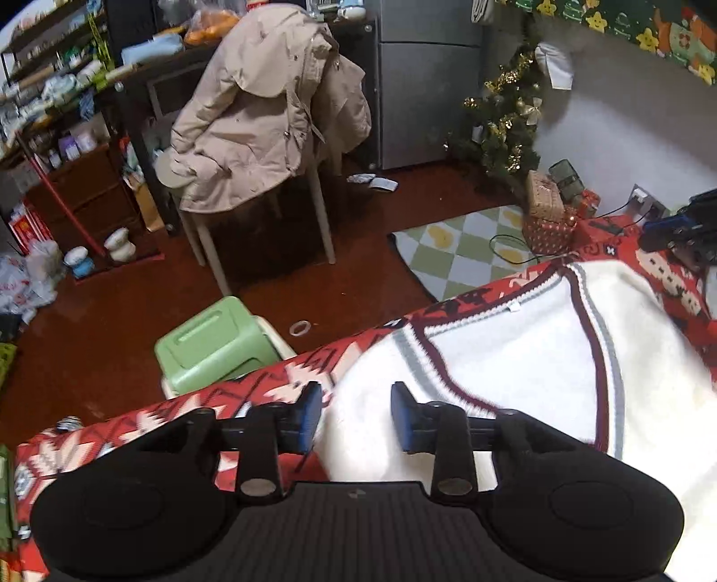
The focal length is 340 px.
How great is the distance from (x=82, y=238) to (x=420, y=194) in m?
1.44

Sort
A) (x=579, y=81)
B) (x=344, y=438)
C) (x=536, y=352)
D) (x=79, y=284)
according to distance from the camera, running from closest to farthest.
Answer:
(x=344, y=438) < (x=536, y=352) < (x=579, y=81) < (x=79, y=284)

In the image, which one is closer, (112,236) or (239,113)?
(239,113)

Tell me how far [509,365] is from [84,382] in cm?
114.4

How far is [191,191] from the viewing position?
1.969 ft

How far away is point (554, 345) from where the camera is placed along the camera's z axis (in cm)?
22.3

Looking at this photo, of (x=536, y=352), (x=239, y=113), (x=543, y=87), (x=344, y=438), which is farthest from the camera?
(x=543, y=87)

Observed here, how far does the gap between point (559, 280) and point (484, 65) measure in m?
1.31

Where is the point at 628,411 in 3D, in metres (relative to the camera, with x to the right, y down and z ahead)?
(0.206, 0.076, 0.183)

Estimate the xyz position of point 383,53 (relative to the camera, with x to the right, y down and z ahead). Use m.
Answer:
(0.093, -0.927, 0.935)

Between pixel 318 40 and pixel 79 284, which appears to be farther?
pixel 79 284

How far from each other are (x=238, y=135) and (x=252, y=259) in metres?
0.49

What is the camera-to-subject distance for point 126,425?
0.657 feet

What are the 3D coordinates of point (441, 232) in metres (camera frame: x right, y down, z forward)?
(0.277, -0.261, 1.064)

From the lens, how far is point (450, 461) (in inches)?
2.74

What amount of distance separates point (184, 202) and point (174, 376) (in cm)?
38.5

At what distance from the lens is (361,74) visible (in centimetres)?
64.2

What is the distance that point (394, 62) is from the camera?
973 millimetres

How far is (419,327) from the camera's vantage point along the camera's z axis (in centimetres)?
24.2

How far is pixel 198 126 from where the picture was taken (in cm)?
64.9

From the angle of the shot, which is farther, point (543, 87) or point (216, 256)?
point (543, 87)

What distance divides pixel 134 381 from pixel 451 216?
46.30 inches

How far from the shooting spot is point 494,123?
3.404ft
